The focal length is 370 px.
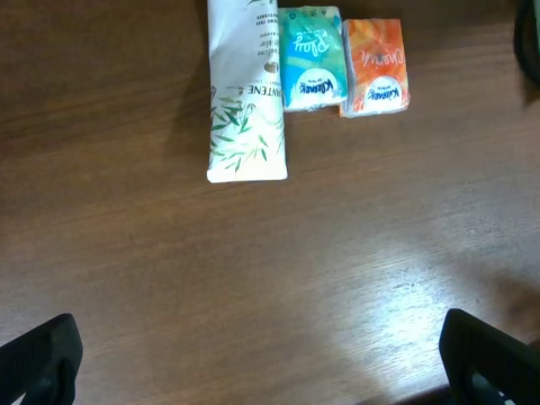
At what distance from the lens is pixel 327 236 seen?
0.33 metres

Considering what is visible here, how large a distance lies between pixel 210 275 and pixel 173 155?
0.341 ft

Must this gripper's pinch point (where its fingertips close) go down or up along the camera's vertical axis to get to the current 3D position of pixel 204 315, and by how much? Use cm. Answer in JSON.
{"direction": "down", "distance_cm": 6.3}

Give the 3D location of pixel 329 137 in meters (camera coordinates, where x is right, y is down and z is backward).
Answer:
(0.052, -0.057, -0.321)

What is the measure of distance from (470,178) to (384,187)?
9.4cm

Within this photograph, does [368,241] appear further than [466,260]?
No

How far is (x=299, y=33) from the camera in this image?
0.28 meters

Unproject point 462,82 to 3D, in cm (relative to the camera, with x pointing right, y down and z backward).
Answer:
(18.2, -11.3, -34.6)

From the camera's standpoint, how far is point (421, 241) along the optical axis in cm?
35.3

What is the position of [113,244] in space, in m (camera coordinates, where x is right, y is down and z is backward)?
(-0.125, 0.034, -0.288)

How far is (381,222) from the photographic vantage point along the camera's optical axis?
341 mm

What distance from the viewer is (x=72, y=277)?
11.15 inches

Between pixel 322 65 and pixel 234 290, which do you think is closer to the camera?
pixel 322 65

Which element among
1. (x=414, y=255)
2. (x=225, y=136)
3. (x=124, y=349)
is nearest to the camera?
(x=225, y=136)

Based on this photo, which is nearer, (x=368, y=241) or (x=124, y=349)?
(x=124, y=349)

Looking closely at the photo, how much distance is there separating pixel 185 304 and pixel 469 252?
0.28m

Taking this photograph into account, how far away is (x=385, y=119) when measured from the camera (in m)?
0.33

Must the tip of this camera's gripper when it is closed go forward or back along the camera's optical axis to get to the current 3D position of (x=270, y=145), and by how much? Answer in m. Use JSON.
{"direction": "forward", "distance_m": 0.183}

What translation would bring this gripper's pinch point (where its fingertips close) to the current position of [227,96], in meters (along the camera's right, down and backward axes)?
(-0.028, -0.111, -0.170)

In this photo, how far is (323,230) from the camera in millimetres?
328

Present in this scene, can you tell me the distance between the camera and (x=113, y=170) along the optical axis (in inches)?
11.13

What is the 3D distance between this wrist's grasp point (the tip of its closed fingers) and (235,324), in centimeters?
23.6

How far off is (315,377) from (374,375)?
0.06 m

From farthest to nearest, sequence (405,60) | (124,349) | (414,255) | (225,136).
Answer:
(414,255) > (405,60) > (124,349) > (225,136)

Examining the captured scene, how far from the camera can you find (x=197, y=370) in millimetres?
315

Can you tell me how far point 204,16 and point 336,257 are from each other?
0.23 metres

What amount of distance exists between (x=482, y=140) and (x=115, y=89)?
0.34 m
